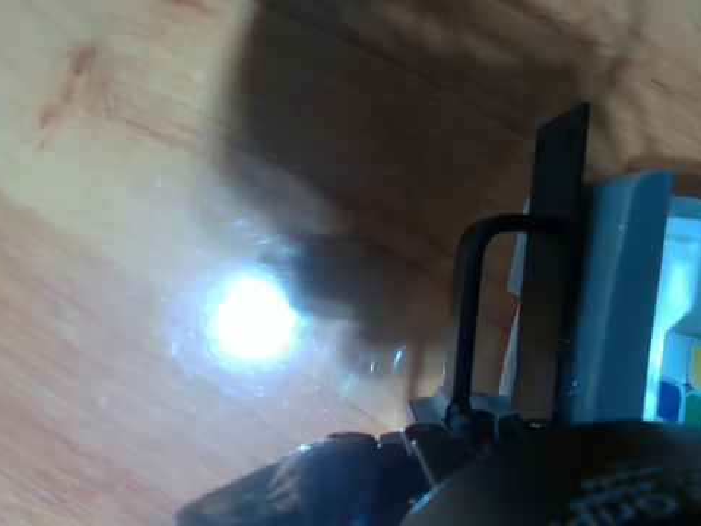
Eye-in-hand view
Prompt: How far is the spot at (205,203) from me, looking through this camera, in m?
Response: 0.361

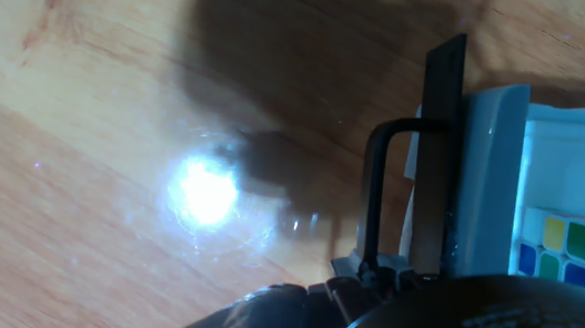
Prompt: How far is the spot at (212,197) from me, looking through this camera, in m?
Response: 0.364

